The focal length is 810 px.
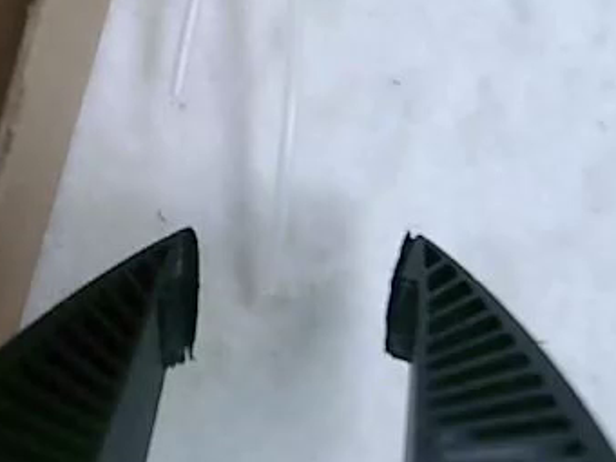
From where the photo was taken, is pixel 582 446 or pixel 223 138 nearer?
pixel 582 446

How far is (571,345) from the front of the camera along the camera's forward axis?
0.146m

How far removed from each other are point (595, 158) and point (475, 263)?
28 mm

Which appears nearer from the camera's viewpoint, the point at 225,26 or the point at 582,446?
the point at 582,446

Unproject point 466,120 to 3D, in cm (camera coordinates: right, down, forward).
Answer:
(2.8, -2.0, 14.5)

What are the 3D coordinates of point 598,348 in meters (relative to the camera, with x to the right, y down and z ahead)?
(0.050, 0.020, 0.147)

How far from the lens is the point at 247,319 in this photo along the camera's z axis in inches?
5.63

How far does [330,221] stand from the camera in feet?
0.471

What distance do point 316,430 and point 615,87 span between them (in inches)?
3.13

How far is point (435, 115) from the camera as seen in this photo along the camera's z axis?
0.145 meters

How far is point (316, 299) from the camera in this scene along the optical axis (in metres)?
0.144

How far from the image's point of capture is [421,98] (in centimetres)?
14.5

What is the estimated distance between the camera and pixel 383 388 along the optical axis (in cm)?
14.5

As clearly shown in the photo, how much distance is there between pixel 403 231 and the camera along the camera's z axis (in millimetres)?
144

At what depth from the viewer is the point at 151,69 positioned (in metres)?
0.141

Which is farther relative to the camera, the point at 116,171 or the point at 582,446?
the point at 116,171

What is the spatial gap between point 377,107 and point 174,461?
7.1 cm

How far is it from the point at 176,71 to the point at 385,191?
1.67 inches

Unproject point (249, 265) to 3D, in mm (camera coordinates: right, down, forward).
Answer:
(-10, 6, 143)

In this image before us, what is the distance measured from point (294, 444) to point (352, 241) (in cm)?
3.6
